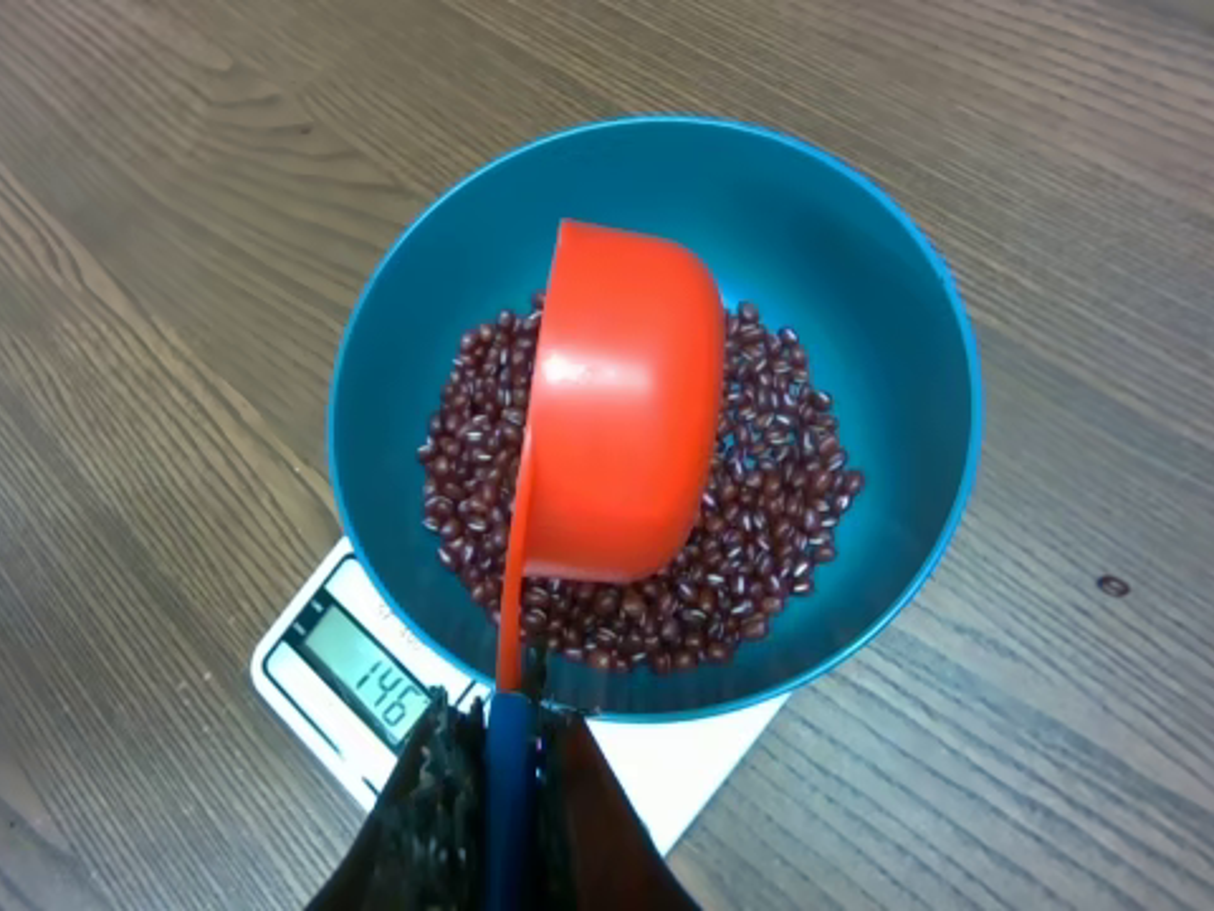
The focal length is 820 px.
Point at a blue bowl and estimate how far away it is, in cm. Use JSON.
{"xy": [914, 332], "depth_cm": 21.8}
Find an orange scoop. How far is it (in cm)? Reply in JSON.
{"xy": [625, 408], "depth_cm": 12.1}
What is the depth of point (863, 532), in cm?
23.6
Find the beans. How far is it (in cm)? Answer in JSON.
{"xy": [777, 545], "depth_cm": 24.5}
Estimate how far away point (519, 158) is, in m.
0.24
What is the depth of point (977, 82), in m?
0.34
